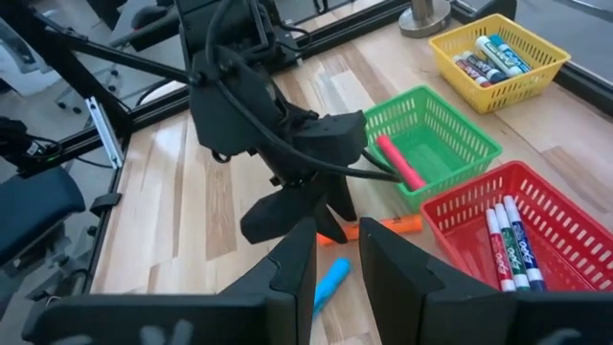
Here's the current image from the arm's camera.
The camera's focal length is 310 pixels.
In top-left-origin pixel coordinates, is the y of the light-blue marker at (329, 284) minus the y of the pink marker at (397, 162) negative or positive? positive
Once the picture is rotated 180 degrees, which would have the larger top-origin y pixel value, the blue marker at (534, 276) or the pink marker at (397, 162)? the pink marker
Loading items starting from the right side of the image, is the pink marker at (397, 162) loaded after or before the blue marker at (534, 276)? after
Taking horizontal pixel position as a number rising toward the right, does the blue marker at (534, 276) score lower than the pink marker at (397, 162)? no
